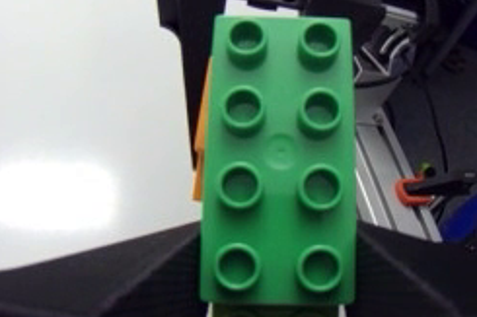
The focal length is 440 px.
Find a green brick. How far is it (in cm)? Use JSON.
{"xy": [279, 152], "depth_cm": 9.3}
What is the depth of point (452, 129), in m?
1.893
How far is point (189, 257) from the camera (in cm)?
8.2
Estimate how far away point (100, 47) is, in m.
0.474
